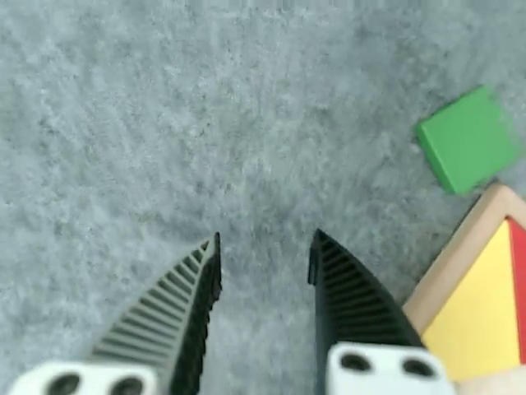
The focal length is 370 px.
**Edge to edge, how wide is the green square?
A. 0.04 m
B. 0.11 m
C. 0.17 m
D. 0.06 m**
A

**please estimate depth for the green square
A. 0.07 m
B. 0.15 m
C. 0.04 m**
B

